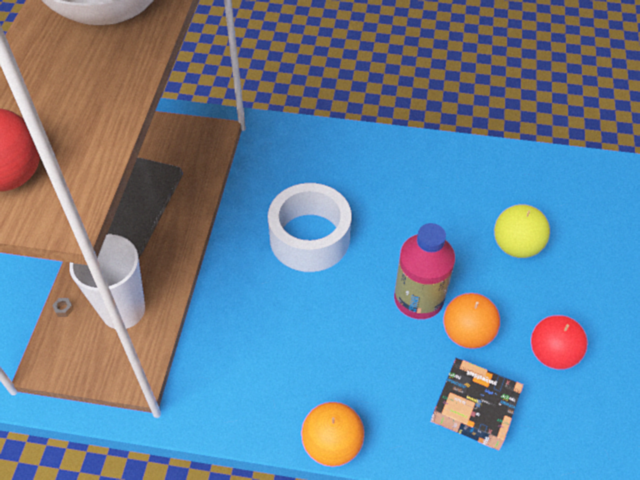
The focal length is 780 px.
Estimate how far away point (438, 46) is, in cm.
251.8
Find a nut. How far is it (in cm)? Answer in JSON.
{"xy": [64, 311], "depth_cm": 90.2}
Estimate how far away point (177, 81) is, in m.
2.423
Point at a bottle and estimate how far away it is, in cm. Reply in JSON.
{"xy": [424, 272], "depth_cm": 85.0}
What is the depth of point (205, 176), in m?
1.033
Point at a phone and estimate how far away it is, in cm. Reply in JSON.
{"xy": [144, 201], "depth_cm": 99.8}
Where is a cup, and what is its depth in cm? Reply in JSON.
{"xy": [115, 270], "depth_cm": 89.3}
